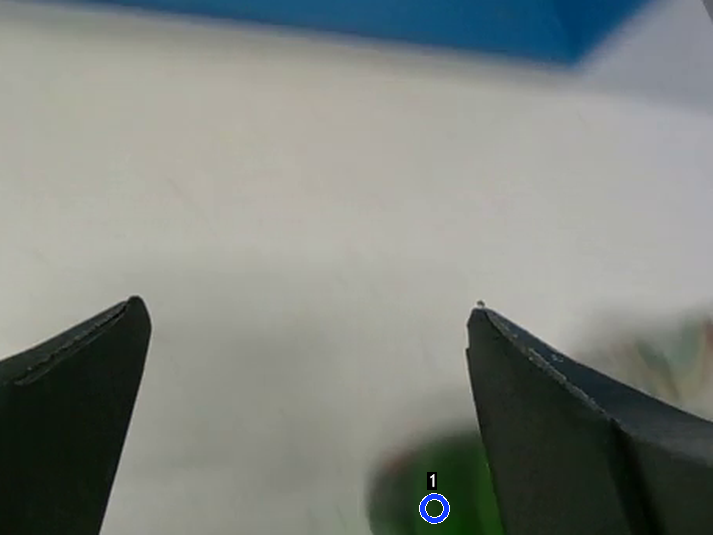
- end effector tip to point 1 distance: 0.131 meters
